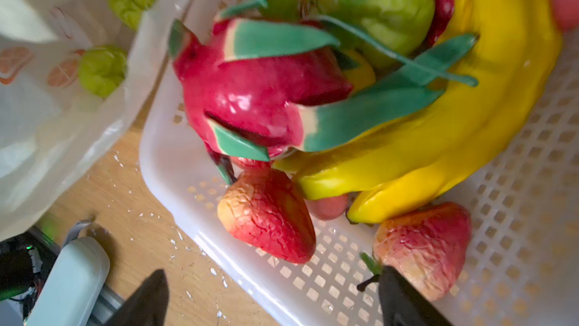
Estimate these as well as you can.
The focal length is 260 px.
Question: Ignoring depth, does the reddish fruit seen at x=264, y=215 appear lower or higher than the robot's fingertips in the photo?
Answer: Higher

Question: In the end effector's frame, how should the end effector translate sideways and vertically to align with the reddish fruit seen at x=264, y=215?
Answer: Left 0.3 centimetres; down 2.7 centimetres

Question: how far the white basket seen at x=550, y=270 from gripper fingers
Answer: 13.0 centimetres

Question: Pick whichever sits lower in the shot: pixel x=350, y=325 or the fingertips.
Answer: Pixel x=350, y=325

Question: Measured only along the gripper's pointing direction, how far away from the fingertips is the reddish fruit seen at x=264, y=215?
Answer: 5.9 centimetres

